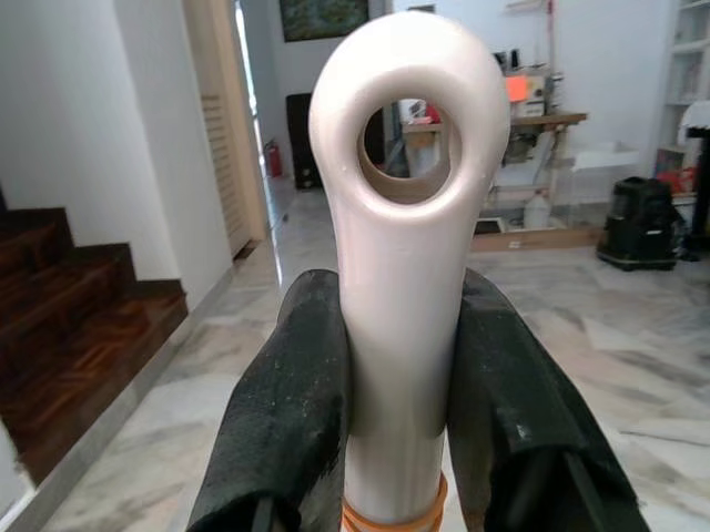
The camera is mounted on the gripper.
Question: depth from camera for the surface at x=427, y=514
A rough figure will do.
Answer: About 4 in from the camera.

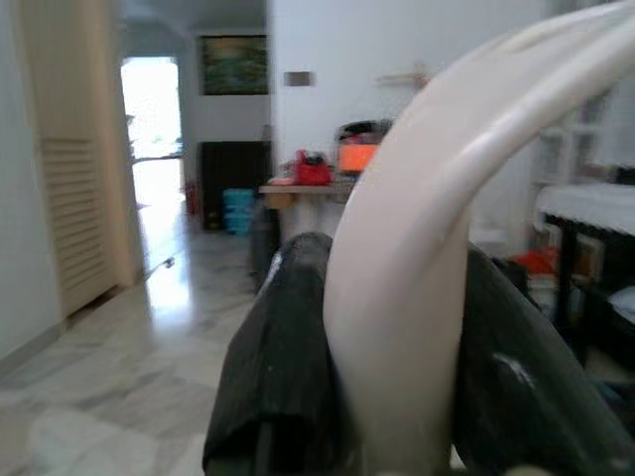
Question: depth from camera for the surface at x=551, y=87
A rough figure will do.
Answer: About 3 in from the camera.

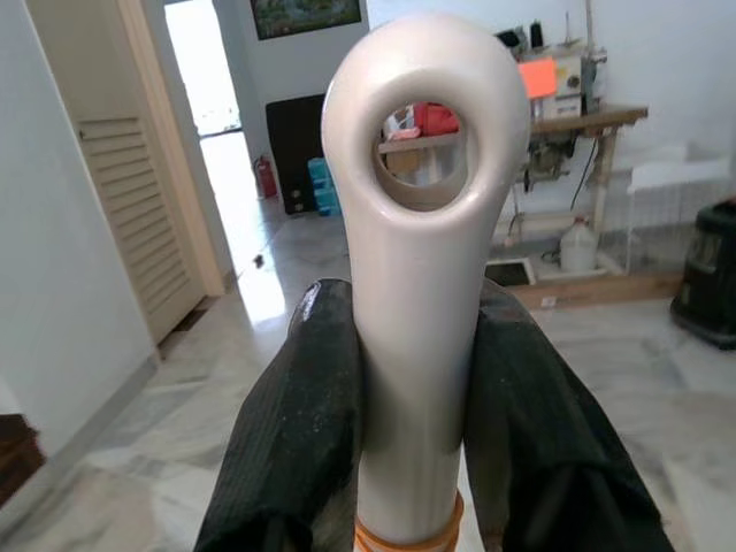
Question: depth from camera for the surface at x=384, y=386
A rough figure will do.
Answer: About 3 in from the camera.

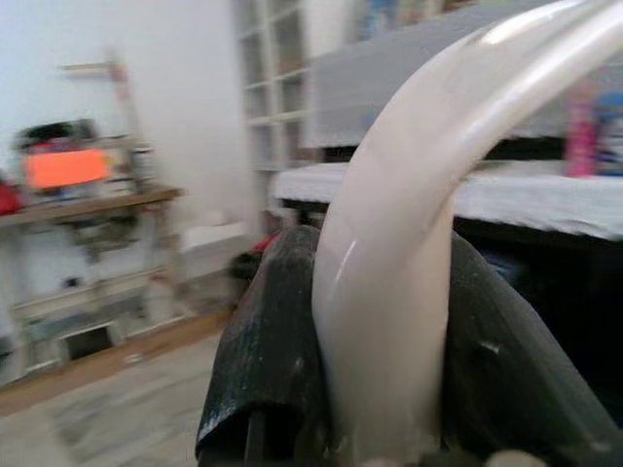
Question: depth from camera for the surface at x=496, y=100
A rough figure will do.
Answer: About 3 in from the camera.

